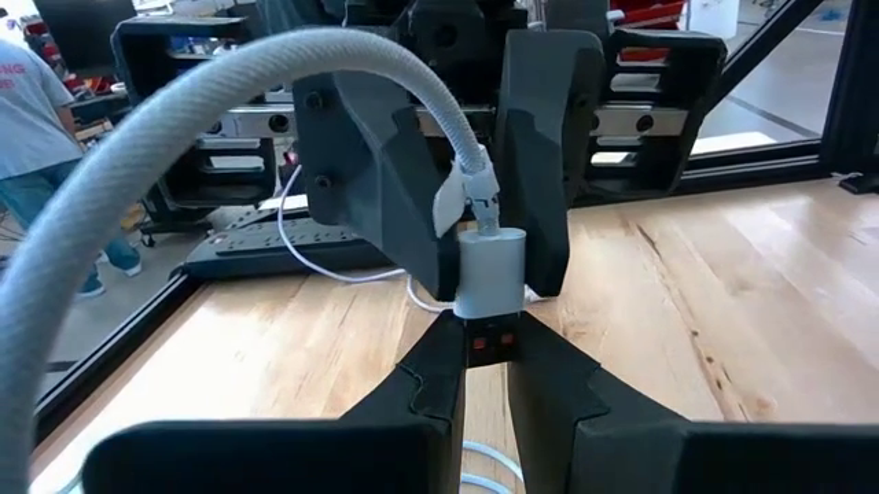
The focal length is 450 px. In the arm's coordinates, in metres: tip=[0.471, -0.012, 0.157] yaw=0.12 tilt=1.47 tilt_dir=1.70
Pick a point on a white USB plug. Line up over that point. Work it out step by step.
White USB plug: pixel (491, 272)
Spot straight below the gripper: (483, 327)
Gap right in the image ≈ 0.003 m
Gap up in the image ≈ -0.016 m (measured in the arm's xy plane; from this camera angle, the point appears above the landing spot)
Image right, in the arm's axes = (cos(yaw), sin(yaw)) = (cos(0.12), sin(0.12)) = (0.993, 0.120)
Image up, in the arm's axes = (-sin(yaw), cos(yaw)) = (-0.120, 0.993)
Move = gap right × image right + gap up × image up = 0.003 × (0.993, 0.120) + (-0.016) × (-0.120, 0.993) = (0.005, -0.016) m
Goal = tip + move = (0.471, -0.012) + (0.005, -0.016) = (0.476, -0.028) m
Distance to move = √(0.005² + (-0.016)²) = 0.017 m
Lined up to begin with (within 0.02 m)? 0.017 < 0.02, so yes
